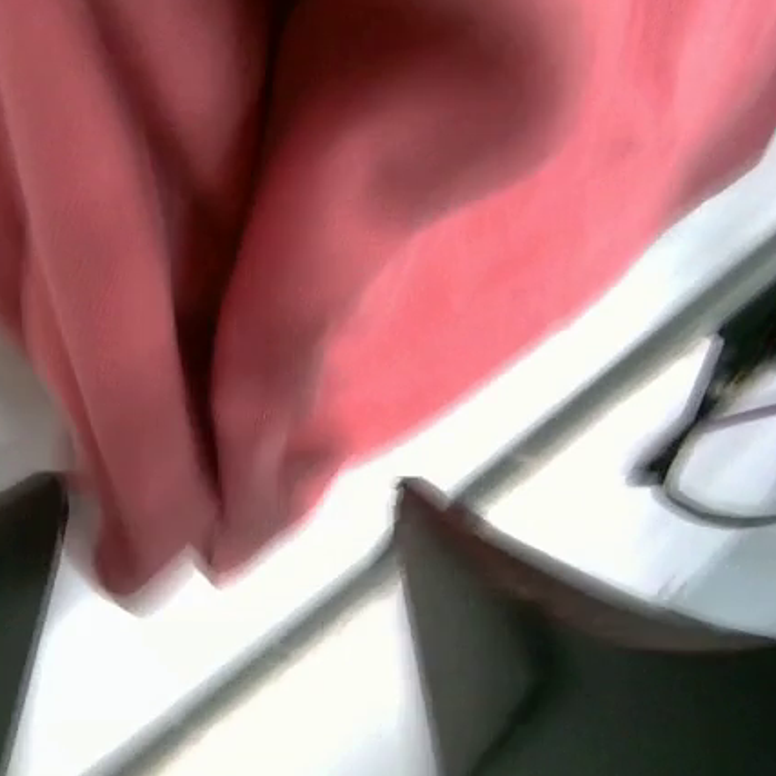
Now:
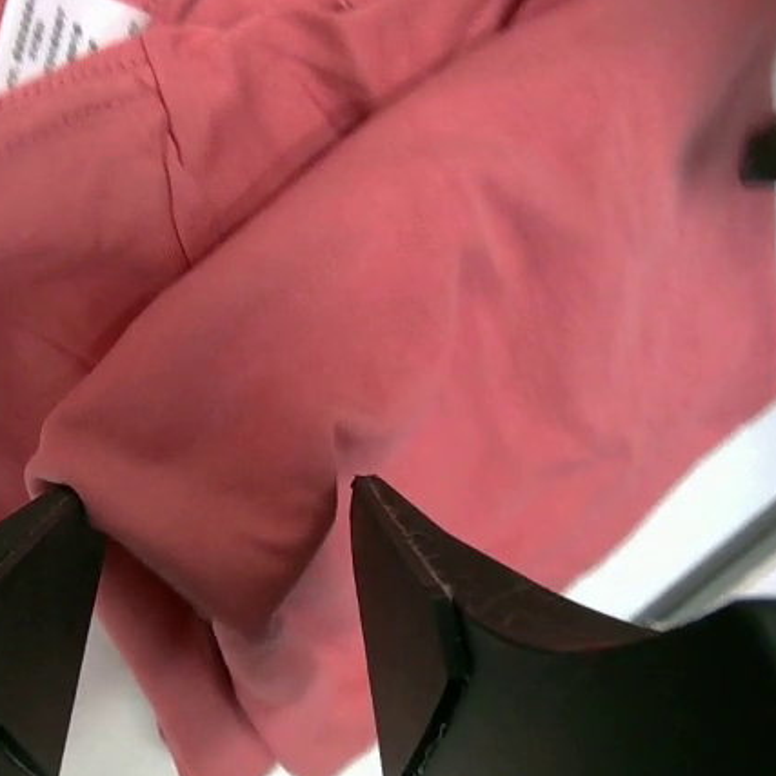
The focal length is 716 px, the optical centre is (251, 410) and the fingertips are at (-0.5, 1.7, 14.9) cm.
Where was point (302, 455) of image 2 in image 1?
out of view
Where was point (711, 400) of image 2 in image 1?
[711, 141]
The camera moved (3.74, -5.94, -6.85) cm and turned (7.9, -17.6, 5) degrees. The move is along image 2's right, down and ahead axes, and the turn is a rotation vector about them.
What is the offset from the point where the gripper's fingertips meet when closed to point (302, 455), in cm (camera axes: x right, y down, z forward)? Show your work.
In image 1: out of view, so can't triangulate
Depth ≈ 15.3 cm
Right of the camera = (x - centre x) * depth / focal length = (302 - 251) * 15.3 / 716 = 1.1 cm
Down from the camera = (y - centre y) * depth / focal length = (455 - 410) * 15.3 / 716 = 1.0 cm
Offset = (right, down, depth) - fingertips = (1.1, 1.0, 15.3) - (-0.5, 1.7, 14.9) = (1.6, -0.7, 0.4) cm
Between the fingers? maybe
